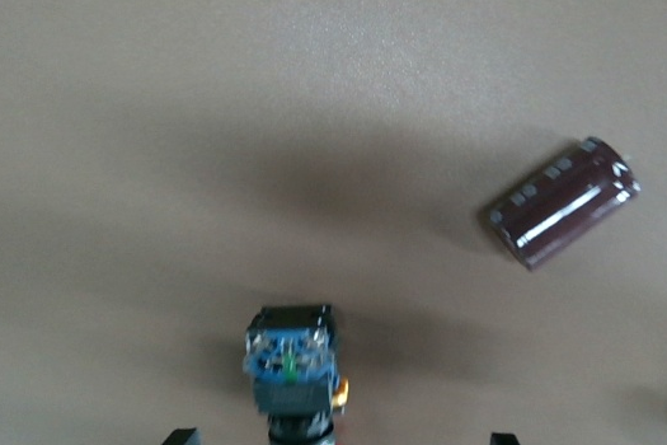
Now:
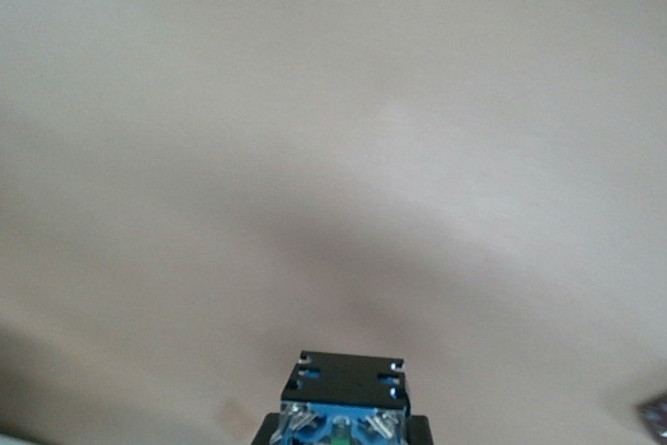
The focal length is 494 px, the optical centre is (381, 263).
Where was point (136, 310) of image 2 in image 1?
out of view
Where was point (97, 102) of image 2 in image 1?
out of view
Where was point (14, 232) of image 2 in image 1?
out of view
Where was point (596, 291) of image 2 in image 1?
[366, 22]
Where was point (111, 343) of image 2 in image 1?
out of view
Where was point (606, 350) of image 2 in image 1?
[408, 126]
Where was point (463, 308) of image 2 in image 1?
[150, 104]
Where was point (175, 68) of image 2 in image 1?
out of view
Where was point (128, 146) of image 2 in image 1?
out of view
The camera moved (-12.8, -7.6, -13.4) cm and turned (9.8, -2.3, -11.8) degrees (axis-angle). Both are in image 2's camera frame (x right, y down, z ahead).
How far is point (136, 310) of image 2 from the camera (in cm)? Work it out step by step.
Match in image 1: out of view, so can't triangulate
Estimated depth ≈ 35.5 cm
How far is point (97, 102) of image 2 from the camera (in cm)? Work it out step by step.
Match in image 1: out of view, so can't triangulate
Estimated depth ≈ 33.9 cm
